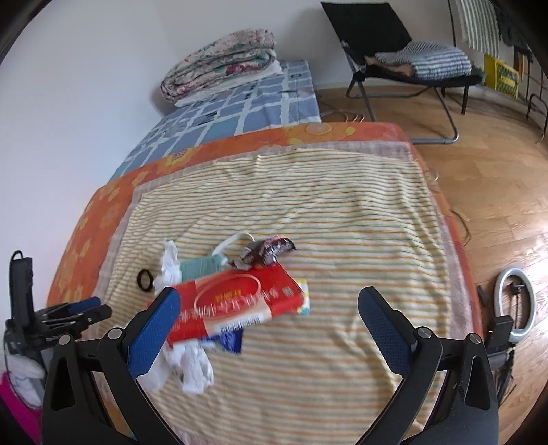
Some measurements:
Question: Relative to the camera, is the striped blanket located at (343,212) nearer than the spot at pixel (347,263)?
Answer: no

